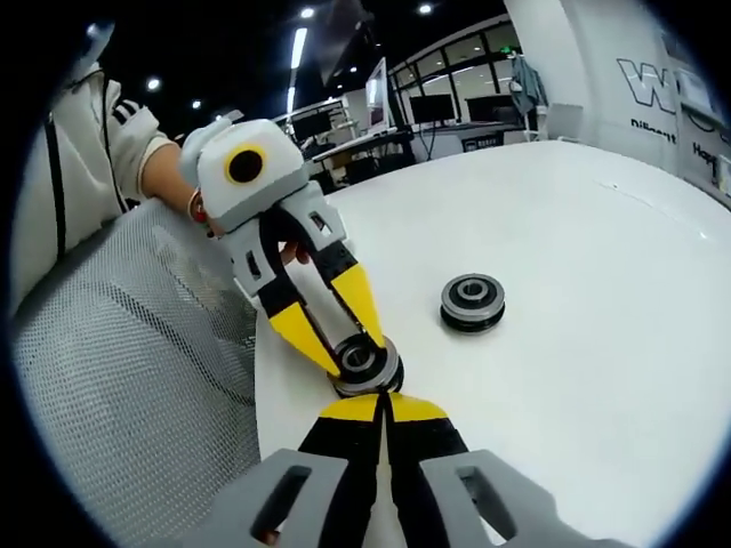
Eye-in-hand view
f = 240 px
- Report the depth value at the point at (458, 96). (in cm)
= 304.3
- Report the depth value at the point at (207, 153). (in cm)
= 10.3
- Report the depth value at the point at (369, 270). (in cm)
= 23.6
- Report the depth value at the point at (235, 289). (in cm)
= 25.7
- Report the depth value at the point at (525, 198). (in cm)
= 28.2
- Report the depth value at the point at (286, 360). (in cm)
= 16.7
